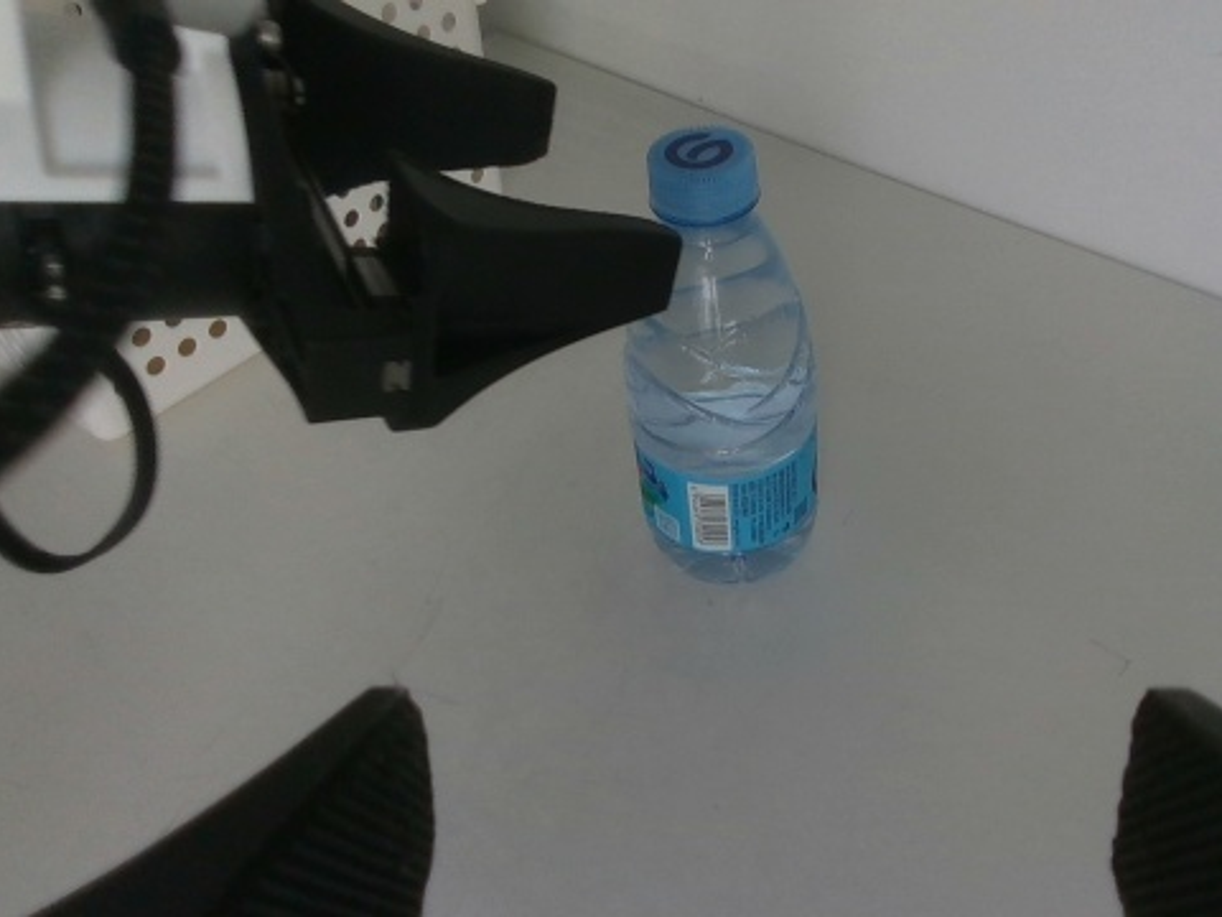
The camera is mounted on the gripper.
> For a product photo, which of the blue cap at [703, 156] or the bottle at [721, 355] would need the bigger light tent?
the bottle
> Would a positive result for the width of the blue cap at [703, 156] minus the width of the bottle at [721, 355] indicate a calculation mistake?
yes
